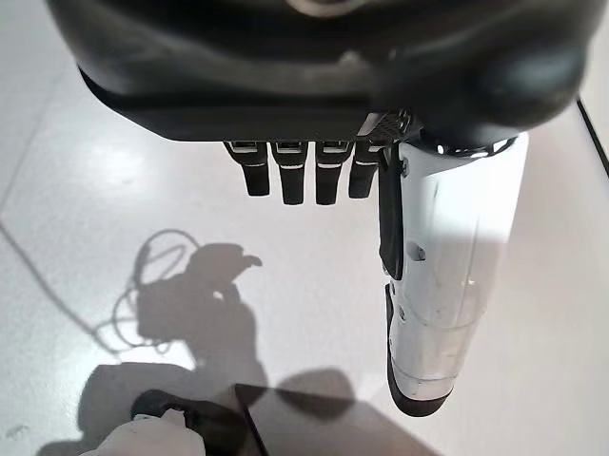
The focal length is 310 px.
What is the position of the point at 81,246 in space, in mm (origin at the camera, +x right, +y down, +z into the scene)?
(-362, 37, 487)

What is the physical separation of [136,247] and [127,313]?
0.344 feet

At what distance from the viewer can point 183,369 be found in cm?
47.3

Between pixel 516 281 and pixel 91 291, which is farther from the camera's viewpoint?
pixel 516 281

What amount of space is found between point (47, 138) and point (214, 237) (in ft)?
1.056

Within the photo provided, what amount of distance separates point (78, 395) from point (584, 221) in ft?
3.469

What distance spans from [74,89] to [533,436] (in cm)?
107.3

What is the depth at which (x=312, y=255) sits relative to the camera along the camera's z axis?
1.971 ft

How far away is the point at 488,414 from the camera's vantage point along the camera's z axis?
568mm

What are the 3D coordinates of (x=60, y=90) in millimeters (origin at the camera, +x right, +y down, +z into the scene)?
(-454, -239, 559)

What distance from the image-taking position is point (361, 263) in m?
0.616

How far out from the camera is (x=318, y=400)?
51.5 centimetres

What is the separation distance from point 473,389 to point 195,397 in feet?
1.600

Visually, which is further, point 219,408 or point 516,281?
point 516,281

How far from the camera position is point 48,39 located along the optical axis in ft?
1.893

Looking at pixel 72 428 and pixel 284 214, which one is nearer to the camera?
pixel 72 428

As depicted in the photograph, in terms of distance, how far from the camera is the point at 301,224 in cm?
61.0

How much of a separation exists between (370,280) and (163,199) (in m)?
0.417

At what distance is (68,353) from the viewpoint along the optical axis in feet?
1.430

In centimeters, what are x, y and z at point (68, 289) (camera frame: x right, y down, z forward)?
(-36.1, 9.9, 46.2)

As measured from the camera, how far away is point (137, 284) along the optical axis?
49.4 centimetres
